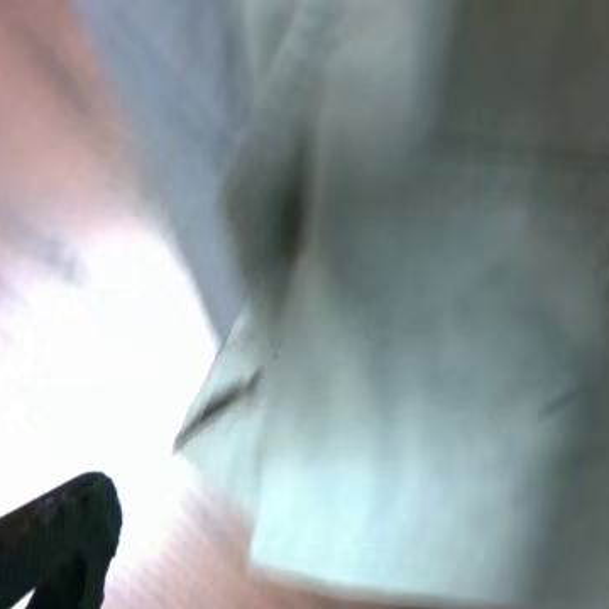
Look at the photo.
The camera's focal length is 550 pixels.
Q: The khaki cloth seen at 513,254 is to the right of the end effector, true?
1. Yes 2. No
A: 1.
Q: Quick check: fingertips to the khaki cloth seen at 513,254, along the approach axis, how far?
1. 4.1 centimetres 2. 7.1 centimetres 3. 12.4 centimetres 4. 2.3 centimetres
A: 2.
